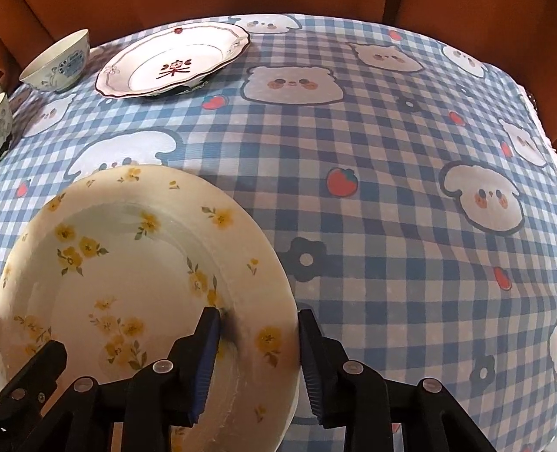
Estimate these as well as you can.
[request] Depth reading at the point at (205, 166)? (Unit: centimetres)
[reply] 19.1
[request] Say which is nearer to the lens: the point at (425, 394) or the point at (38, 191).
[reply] point at (425, 394)
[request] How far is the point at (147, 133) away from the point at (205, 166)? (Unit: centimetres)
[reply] 7.5
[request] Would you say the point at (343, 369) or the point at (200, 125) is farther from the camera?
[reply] point at (200, 125)
